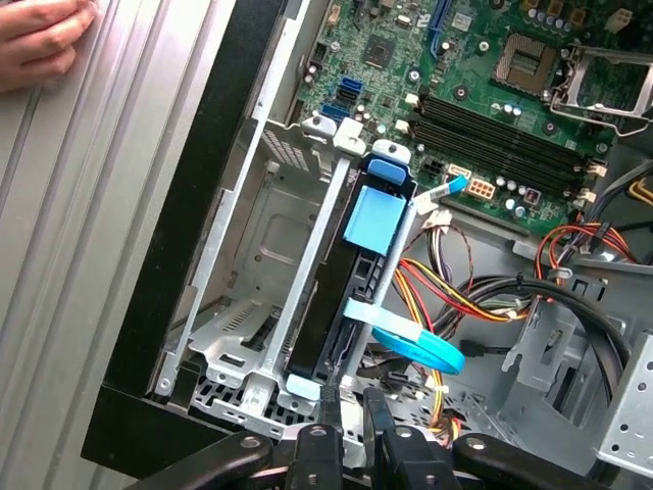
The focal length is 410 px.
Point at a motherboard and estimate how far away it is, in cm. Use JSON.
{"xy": [452, 79], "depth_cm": 31.8}
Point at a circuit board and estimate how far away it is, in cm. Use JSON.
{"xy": [380, 43], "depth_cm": 31.8}
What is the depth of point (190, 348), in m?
0.188
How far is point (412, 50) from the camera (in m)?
0.318
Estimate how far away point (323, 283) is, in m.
0.189
